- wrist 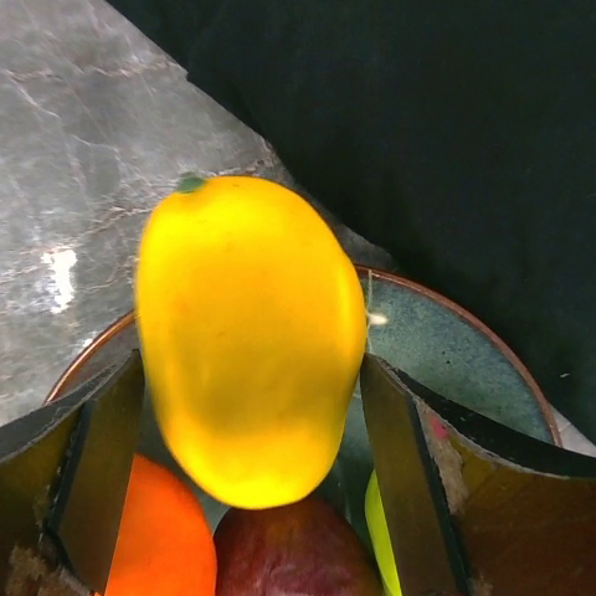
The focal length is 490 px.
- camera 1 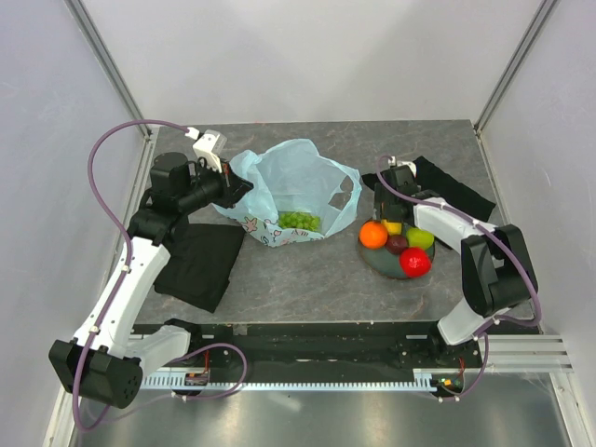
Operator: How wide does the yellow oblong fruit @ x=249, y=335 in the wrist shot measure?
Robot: approx. 62 mm
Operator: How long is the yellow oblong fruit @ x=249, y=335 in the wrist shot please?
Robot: approx. 97 mm
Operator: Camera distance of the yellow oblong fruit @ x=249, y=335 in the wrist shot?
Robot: approx. 125 mm
